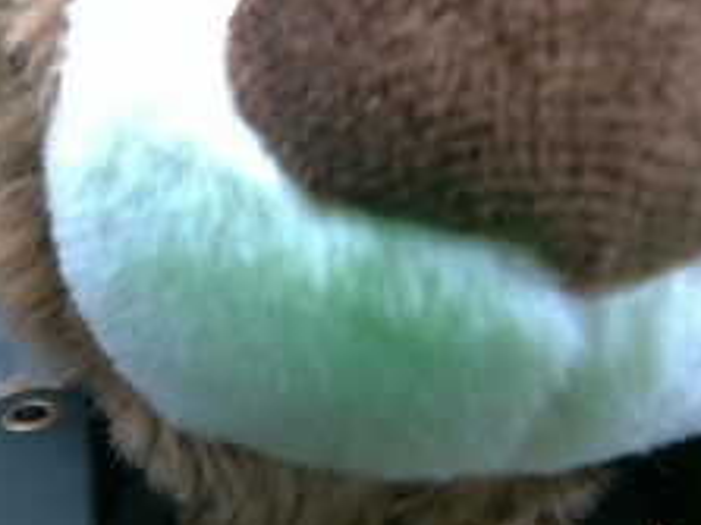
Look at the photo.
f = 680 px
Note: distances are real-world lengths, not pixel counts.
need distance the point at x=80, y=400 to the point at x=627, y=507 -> ~6.3 cm
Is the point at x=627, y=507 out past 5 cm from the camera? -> Yes.
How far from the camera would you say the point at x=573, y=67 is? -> Somewhere near 4.6 cm.
